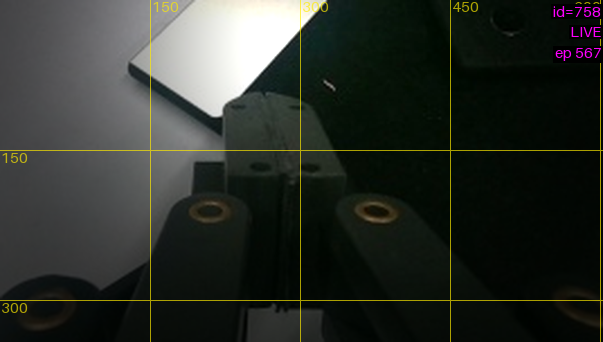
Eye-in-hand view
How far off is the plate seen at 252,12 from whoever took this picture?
Approx. 13.1 cm
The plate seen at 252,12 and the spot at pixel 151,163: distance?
Approx. 5.1 cm
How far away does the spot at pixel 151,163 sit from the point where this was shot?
Approx. 11.1 cm
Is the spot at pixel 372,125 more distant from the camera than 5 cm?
Yes
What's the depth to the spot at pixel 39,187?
Approx. 10.6 cm
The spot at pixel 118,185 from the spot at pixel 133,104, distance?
Approx. 2.2 cm
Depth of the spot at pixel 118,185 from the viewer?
Approx. 10.8 cm
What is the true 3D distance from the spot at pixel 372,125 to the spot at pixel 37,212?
Approx. 7.7 cm
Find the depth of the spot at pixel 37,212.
Approx. 10.4 cm
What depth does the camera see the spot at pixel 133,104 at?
Approx. 11.7 cm
